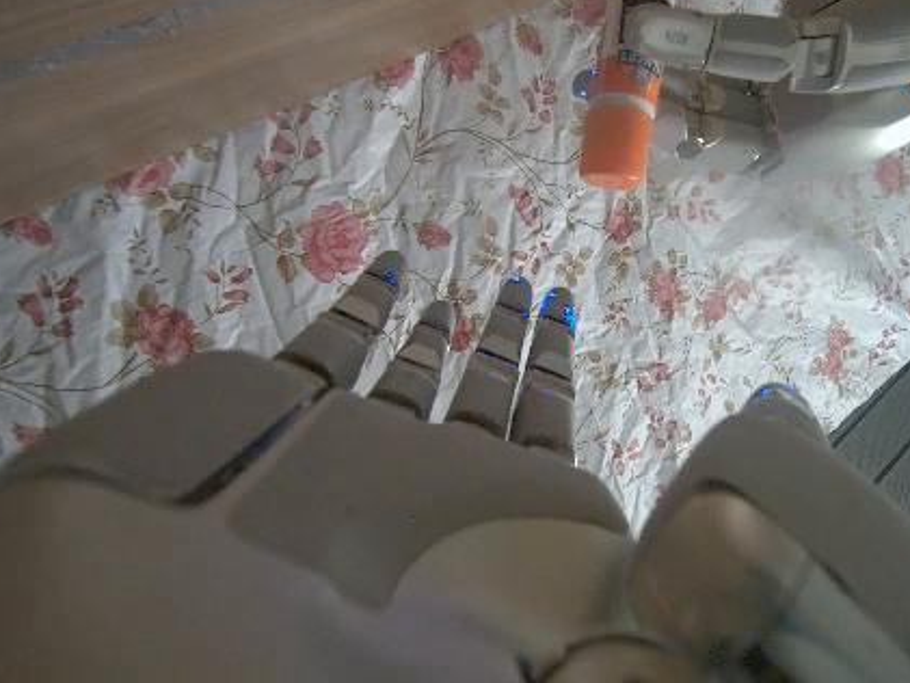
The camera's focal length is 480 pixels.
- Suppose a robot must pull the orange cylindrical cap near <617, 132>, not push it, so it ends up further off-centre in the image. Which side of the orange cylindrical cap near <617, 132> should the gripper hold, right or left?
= right
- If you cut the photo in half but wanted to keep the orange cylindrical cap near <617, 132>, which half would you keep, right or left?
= right
